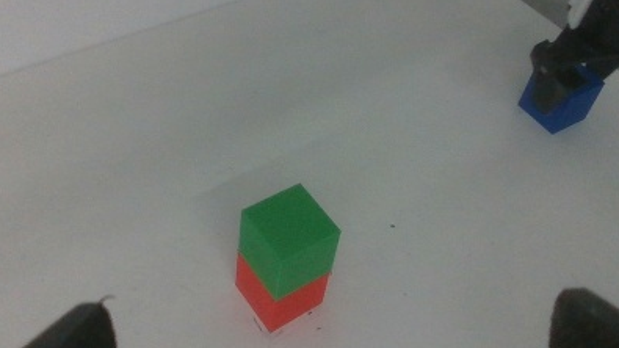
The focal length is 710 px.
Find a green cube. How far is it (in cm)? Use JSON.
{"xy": [290, 234], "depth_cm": 47.3}
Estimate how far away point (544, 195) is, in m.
0.64
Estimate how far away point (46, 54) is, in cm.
71.2
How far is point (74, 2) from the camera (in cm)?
69.3
